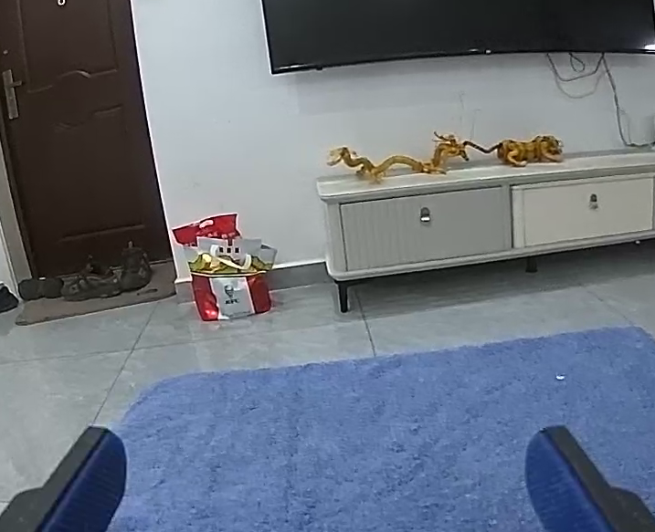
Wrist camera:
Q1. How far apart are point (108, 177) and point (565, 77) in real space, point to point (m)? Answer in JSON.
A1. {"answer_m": 2.16}

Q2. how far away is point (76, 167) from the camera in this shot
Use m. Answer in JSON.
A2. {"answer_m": 2.62}

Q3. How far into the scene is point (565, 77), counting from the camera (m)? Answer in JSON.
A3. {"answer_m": 1.99}

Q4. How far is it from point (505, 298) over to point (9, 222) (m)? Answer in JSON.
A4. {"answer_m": 2.38}

